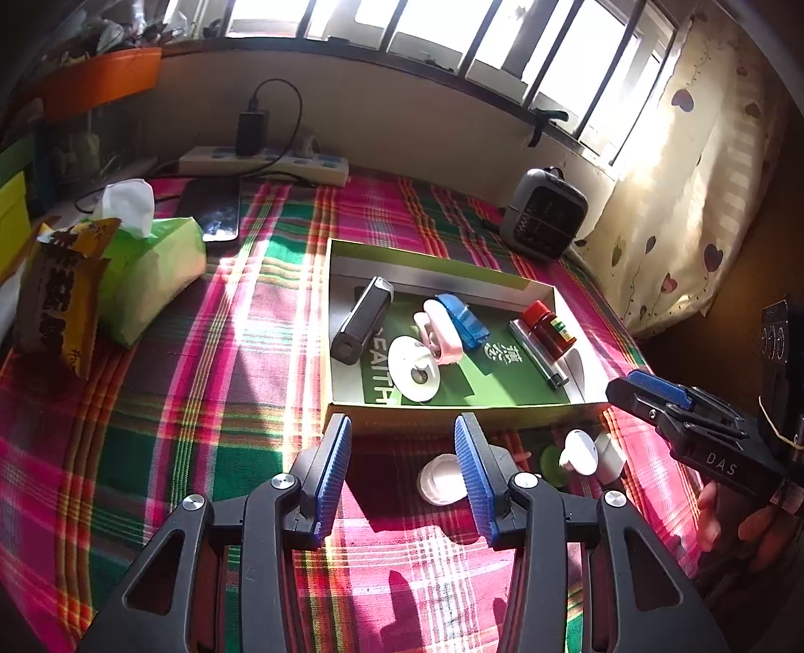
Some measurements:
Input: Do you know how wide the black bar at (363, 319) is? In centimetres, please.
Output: 2.1 cm or so.
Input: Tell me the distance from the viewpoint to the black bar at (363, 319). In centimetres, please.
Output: It's roughly 19.3 cm from the lens.
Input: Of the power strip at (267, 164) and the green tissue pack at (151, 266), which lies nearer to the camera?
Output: The closer one is the green tissue pack.
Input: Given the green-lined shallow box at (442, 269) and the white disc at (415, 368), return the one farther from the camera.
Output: The green-lined shallow box.
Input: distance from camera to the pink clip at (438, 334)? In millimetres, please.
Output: Close to 215 mm.
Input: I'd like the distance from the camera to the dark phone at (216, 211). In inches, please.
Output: Depth: 10.1 in.
